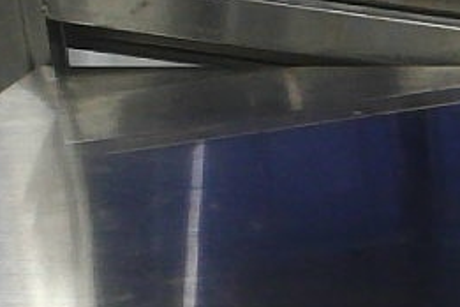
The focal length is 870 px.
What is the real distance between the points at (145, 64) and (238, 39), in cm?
11.5
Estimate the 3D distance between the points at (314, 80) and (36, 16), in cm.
22.6
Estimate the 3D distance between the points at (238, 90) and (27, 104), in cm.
17.3
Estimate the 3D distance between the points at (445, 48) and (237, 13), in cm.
16.6
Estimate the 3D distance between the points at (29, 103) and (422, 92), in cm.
32.0
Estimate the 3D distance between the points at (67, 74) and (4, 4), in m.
0.078
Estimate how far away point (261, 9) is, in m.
0.690
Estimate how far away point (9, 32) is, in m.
0.685
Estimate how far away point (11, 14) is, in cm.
68.0
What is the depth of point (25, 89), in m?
0.701
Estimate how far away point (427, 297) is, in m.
0.365
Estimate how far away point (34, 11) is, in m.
0.686
